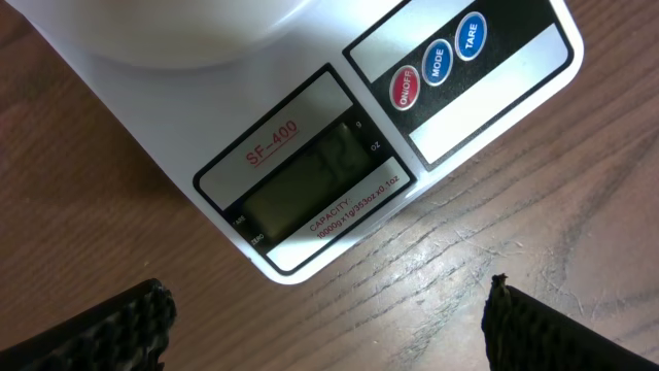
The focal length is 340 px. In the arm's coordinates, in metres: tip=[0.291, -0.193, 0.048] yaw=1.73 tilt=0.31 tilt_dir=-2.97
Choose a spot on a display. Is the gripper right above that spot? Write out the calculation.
Display: pixel (333, 164)
Spot straight below the gripper: (329, 251)
Error right in the image ≈ 0.001 m
Error up in the image ≈ 0.037 m
Image right, in the arm's axes = (cos(yaw), sin(yaw)) = (cos(1.73), sin(1.73)) = (-0.159, 0.987)
Image up, in the arm's axes = (-sin(yaw), cos(yaw)) = (-0.987, -0.159)
Move = error right × image right + error up × image up = 0.001 × (-0.159, 0.987) + 0.037 × (-0.987, -0.159) = (-0.037, -0.005) m
Target = tip + move = (0.291, -0.193) + (-0.037, -0.005) = (0.254, -0.198) m
Length of the move = √((-0.037)² + (-0.005)²) = 0.037 m
Lined up (within 0.02 m)? 0.037 ≥ 0.02, so no
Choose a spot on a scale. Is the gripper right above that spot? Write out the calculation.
Scale: pixel (305, 134)
Spot straight below the gripper: (329, 251)
Error right in the image ≈ -0.009 m
Error up in the image ≈ 0.048 m
Image right, in the arm's axes = (cos(yaw), sin(yaw)) = (cos(1.73), sin(1.73)) = (-0.159, 0.987)
Image up, in the arm's axes = (-sin(yaw), cos(yaw)) = (-0.987, -0.159)
Move = error right × image right + error up × image up = -0.009 × (-0.159, 0.987) + 0.048 × (-0.987, -0.159) = (-0.046, -0.017) m
Target = tip + move = (0.291, -0.193) + (-0.046, -0.017) = (0.245, -0.210) m
Length of the move = √((-0.046)² + (-0.017)²) = 0.049 m
Lined up (within 0.02 m)? 0.049 ≥ 0.02, so no
